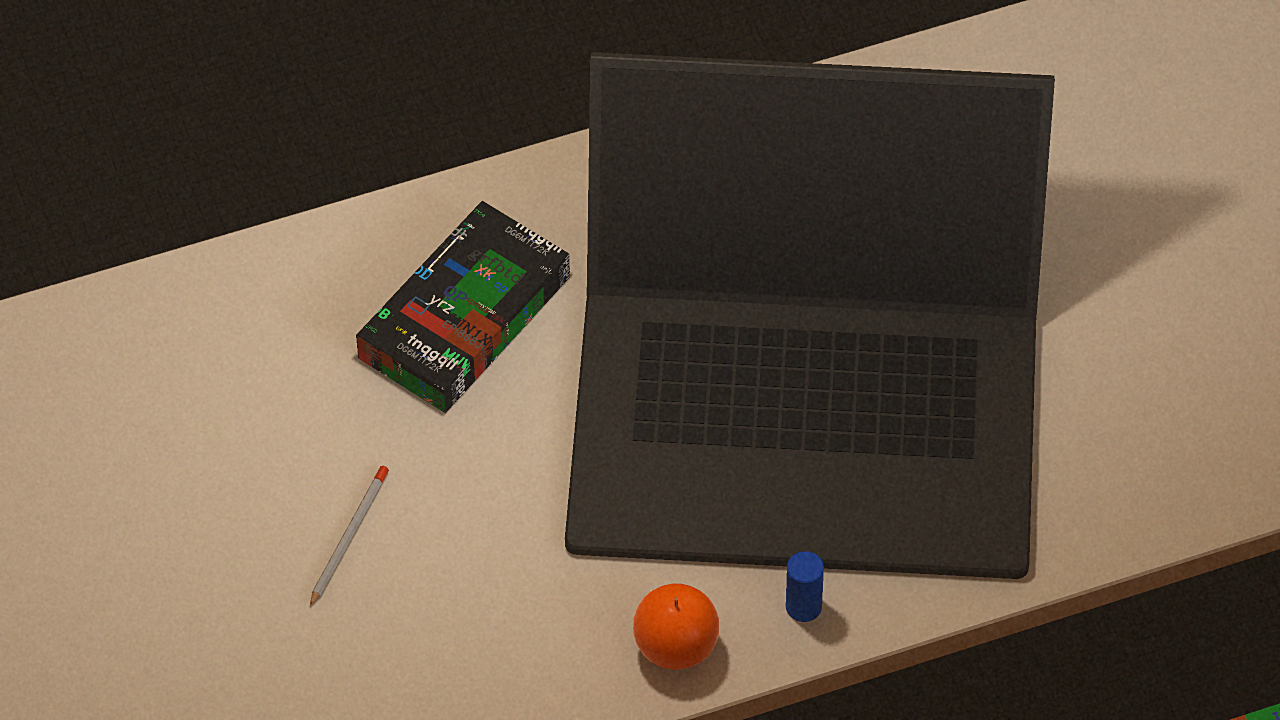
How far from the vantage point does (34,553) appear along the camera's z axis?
373.1 centimetres

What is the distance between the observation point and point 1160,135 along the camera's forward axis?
3.945 meters

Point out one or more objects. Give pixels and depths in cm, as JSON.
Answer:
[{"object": "box", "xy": [463, 306], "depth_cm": 381.4}, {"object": "cylinder", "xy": [804, 586], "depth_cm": 364.8}]

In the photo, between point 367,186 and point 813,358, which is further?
point 367,186

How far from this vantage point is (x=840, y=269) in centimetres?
381.7

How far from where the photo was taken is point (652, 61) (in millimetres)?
3724

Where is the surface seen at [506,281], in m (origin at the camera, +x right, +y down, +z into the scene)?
(-0.105, -0.062, 3.827)

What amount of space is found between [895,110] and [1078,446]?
0.299 m

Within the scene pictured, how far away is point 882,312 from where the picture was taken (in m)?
3.835

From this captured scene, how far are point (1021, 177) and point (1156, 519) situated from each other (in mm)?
283

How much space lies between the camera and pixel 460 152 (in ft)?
15.781

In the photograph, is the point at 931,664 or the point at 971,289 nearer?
the point at 971,289

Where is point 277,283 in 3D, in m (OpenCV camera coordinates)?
(-0.288, -0.061, 3.870)

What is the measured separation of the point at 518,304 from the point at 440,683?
329mm

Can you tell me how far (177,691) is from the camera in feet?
12.013

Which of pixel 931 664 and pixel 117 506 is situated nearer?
pixel 117 506

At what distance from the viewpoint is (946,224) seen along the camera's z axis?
3788 mm

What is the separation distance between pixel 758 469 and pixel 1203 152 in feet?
1.568
